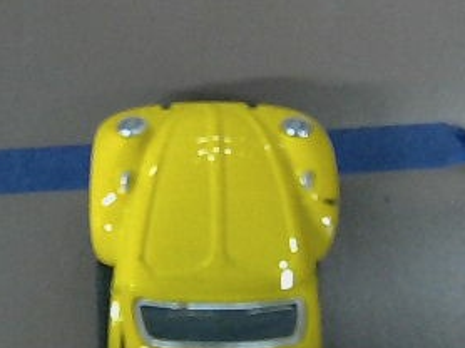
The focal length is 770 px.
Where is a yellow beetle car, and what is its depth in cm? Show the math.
Position in the image: (214, 196)
Edges: (107, 325), (320, 325)
Size in the image = 320 - 107 = 213 px
Actual size ≈ 3.8 cm
Distance from the camera = focal length * actual size / size in the image = 770 * 3.8 / 213 = 13.7 cm
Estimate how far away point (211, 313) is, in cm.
13.7
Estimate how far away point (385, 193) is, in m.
0.18
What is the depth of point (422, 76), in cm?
17.6
